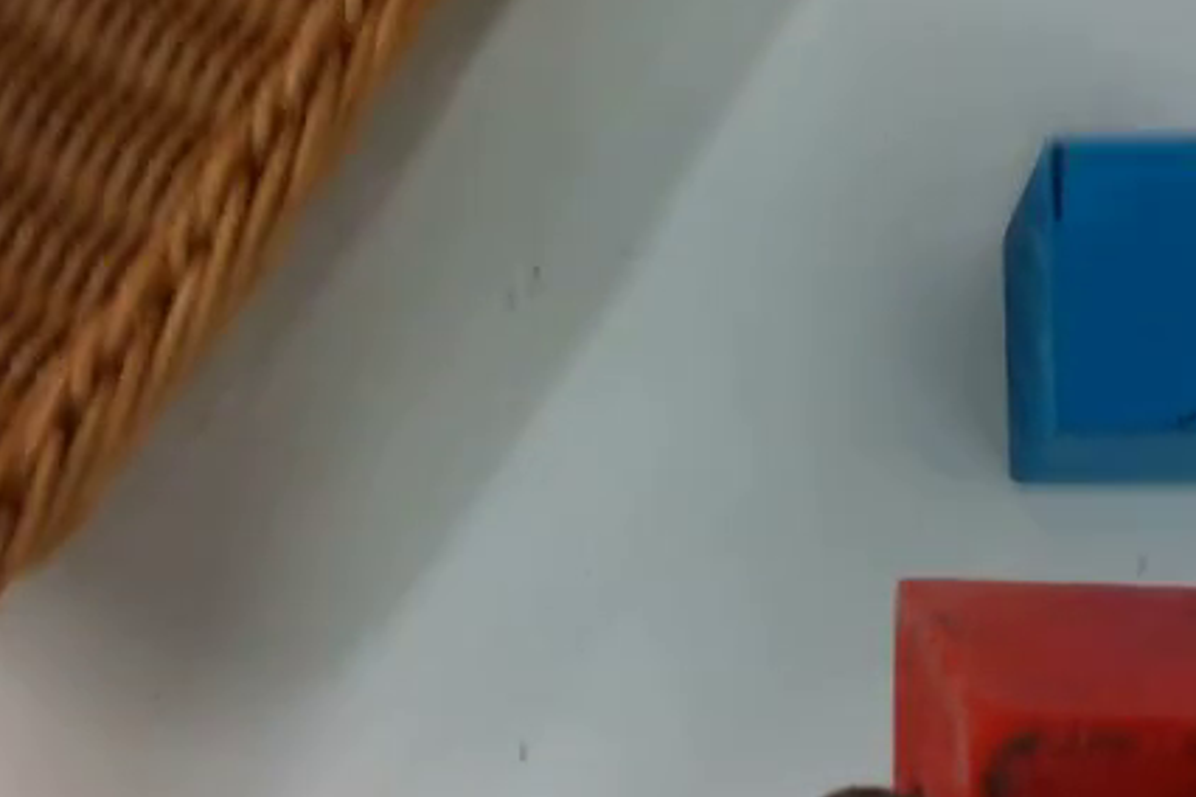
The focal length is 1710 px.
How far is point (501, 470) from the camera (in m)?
0.33
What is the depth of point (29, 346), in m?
0.33
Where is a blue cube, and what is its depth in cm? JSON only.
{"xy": [1186, 307], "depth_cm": 27.8}
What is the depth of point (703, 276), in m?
0.34
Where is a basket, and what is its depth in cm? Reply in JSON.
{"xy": [110, 94], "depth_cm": 33.5}
